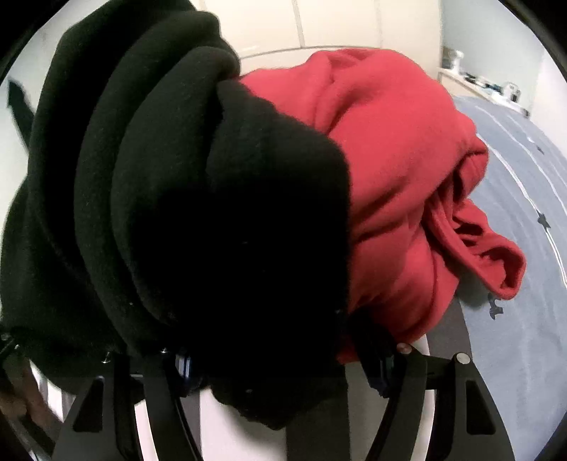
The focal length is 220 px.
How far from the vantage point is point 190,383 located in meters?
0.066

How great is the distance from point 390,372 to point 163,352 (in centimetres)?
8.9

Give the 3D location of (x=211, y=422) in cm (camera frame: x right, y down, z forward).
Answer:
(-5.8, 14.5, 12.4)

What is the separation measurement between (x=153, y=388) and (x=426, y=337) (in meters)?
0.192

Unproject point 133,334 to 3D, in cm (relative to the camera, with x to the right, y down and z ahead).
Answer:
(-5.7, 3.5, 6.3)

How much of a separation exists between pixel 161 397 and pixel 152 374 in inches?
0.48

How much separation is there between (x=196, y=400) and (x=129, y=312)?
0.134 metres

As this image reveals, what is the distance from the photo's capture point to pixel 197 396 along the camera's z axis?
0.139m

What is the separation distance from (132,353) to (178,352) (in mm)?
25

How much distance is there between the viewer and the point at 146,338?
0.213 ft

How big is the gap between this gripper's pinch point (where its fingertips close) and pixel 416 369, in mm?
86

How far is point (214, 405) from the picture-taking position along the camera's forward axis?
135 mm

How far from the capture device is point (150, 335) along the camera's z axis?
64 mm

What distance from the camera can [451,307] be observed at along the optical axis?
0.140m

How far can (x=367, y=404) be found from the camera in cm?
12.3

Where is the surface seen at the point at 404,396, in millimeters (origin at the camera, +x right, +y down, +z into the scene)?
(38, 49, 48)

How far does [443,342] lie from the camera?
136 millimetres

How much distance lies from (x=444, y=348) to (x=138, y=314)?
21.6 cm

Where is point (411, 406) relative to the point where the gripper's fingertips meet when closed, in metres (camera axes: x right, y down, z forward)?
(0.038, 0.013, -0.086)

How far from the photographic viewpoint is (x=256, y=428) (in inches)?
4.73
